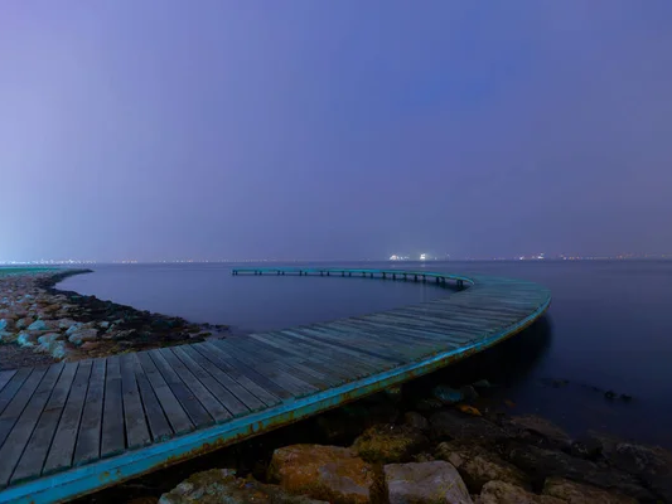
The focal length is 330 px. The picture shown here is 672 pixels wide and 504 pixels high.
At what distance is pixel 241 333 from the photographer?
12.6m

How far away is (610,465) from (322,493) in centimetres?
375

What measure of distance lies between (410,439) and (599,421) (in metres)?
3.62

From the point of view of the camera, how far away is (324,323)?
795 centimetres

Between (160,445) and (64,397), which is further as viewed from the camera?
(64,397)

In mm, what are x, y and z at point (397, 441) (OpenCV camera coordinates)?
(782, 2420, 4156)

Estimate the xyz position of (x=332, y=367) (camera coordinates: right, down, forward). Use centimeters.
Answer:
(-6, 172, 486)

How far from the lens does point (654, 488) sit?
375 centimetres

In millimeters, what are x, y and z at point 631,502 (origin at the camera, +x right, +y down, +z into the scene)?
(3037, 2586, 3385)

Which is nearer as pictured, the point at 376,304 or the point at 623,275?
the point at 376,304

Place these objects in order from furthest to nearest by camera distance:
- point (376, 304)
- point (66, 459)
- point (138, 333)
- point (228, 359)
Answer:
point (376, 304)
point (138, 333)
point (228, 359)
point (66, 459)

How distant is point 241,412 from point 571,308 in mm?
19193

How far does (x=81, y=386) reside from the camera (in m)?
4.11

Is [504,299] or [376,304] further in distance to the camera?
[376,304]

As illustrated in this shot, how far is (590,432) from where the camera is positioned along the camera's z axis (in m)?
5.07

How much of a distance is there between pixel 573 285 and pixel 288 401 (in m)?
33.2

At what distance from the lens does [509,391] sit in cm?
666

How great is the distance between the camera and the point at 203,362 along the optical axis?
5065mm

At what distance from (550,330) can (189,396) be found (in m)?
12.8

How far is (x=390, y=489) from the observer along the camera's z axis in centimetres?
307

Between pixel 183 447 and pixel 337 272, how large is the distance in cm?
4804

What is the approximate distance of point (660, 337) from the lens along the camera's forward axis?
1150 centimetres

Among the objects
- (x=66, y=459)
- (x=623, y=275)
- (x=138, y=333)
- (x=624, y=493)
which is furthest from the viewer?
(x=623, y=275)
